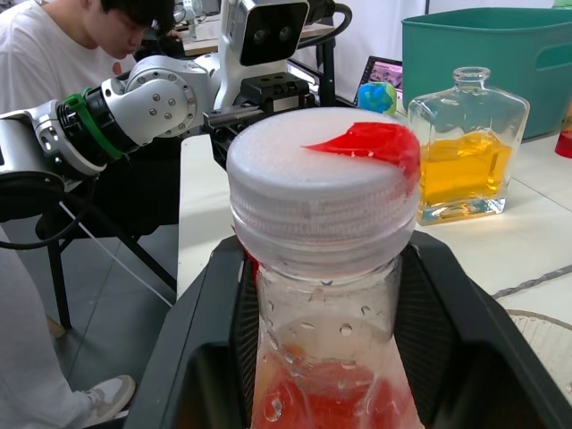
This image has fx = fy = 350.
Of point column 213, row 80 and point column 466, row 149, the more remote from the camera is point column 466, row 149.
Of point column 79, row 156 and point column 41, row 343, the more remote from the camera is point column 41, row 343.
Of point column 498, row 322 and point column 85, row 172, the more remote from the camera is point column 85, row 172.
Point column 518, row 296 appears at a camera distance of 26.8 centimetres.
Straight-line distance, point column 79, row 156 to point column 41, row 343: 73.2 centimetres.
